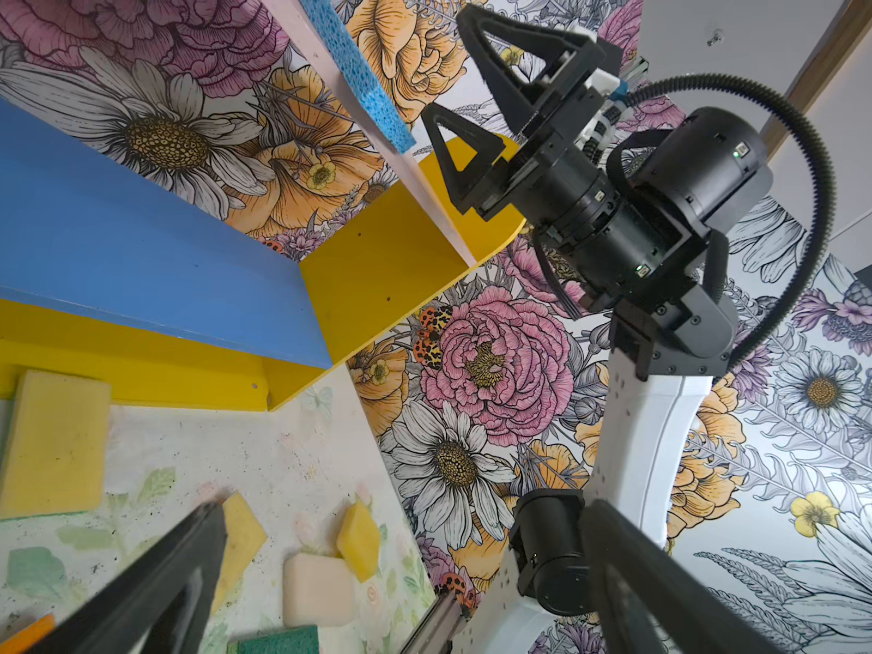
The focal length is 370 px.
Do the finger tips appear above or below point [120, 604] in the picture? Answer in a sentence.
In the picture, the finger tips are above point [120, 604].
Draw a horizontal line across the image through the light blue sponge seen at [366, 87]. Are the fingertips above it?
No.
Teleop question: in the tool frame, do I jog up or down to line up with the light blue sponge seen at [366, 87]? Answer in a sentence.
To aim directly at the light blue sponge seen at [366, 87], the end effector must shift, in its own frame, up.
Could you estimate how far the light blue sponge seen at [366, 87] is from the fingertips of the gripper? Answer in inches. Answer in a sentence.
The separation between the fingertips and the light blue sponge seen at [366, 87] measures 9.2 inches.
